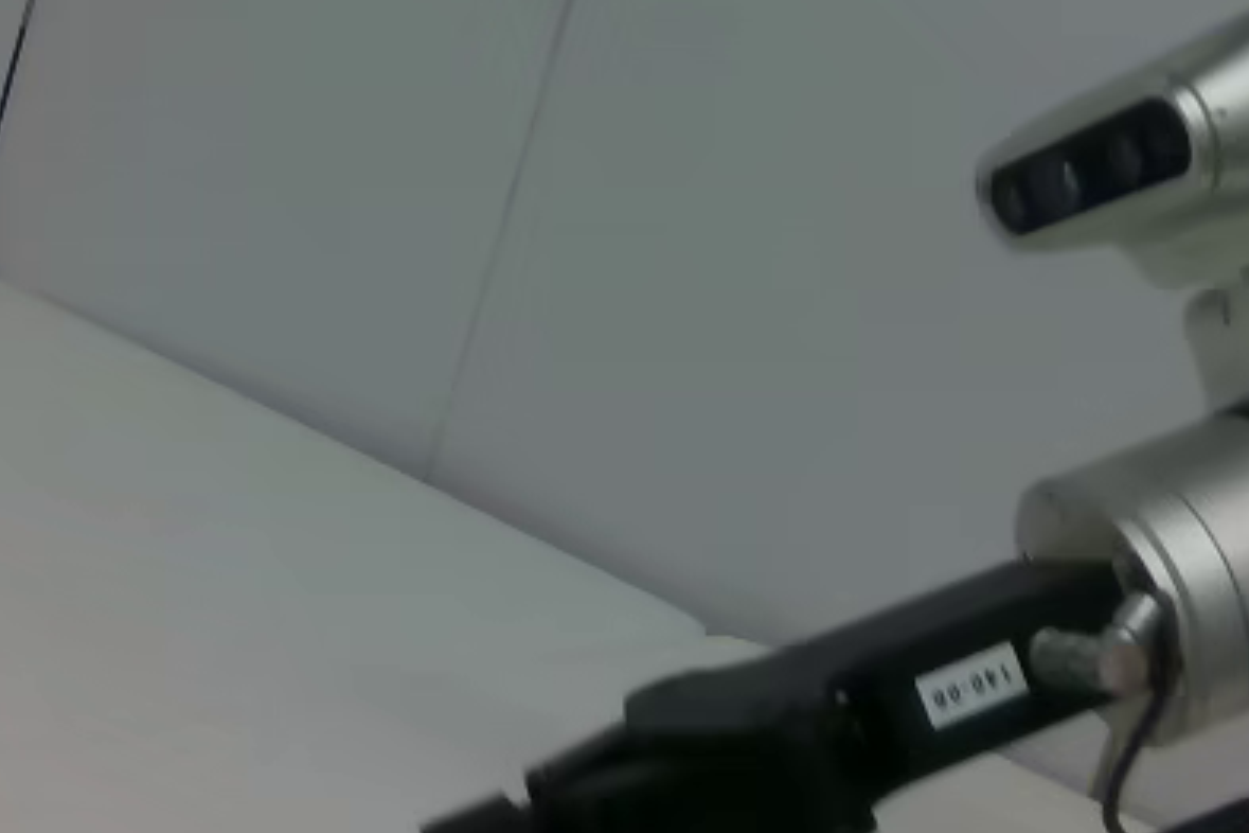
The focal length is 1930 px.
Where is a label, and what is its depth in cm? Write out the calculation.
Position in the image: (983, 681)
Edge pixels: (925, 704), (1020, 667)
Apparent span = √((1020 - 925)² + (704 - 667)²) = 102 px
Physical span ≈ 2.3 cm
Distance from the camera = focal length · physical span / apparent span = 1930 · 2.3 / 102 = 43.5 cm
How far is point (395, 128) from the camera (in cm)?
109.1
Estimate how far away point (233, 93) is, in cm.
115.6
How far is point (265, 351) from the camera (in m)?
1.132
